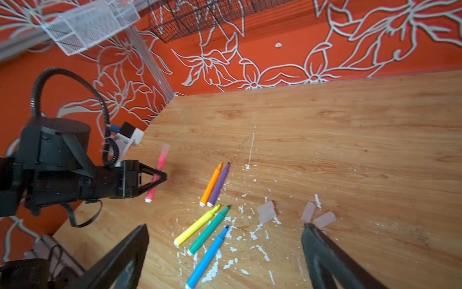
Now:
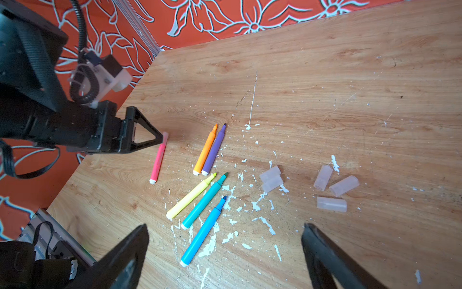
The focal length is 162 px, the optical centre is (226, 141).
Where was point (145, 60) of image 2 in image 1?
[160, 103]
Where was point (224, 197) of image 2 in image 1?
[226, 227]
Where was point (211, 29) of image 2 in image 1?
[218, 84]
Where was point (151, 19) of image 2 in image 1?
[171, 72]
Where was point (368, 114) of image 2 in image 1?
[342, 162]
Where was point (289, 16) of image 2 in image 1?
[281, 80]
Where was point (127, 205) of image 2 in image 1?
hidden
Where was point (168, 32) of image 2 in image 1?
[183, 83]
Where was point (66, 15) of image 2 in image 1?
[105, 69]
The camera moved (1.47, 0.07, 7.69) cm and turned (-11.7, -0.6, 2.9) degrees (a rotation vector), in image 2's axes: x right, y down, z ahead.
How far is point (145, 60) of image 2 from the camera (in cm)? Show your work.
Same point in image 1: (160, 103)
Lens distortion: small, but non-square pixels can throw off triangulation
Depth: about 78.1 cm
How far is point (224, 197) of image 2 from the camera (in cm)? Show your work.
Same point in image 1: (226, 227)
Lens distortion: small, but non-square pixels can throw off triangulation
Depth: about 29.8 cm
